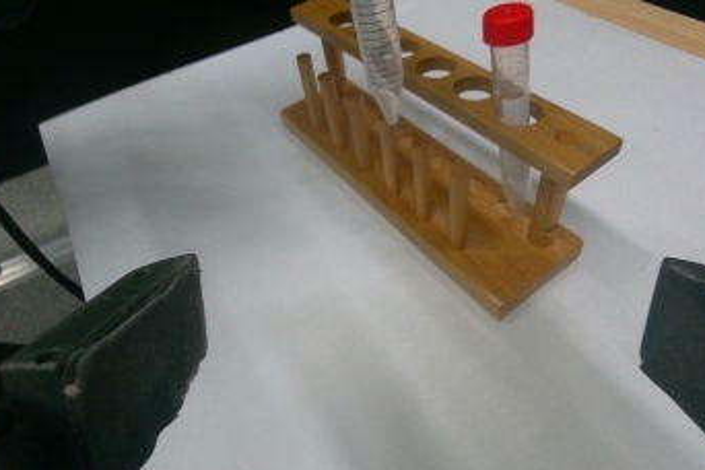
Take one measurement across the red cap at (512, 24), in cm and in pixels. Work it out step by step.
Real size ≈ 2.0 cm
Endpoints: (483, 24), (532, 24)
Size in pixels = 532 − 483 = 49 px
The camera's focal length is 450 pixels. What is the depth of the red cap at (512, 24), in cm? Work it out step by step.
Distance from the camera = focal length × real size ÷ size in pixels = 450 × 2.0 ÷ 49 = 18.4 cm
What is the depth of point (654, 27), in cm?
45.1
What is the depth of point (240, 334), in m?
0.253
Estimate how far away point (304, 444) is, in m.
0.213
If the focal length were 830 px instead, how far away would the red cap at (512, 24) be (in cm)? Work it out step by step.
Distance from the camera = focal length × real size ÷ size in pixels = 830 × 2.0 ÷ 49 = 33.9 cm
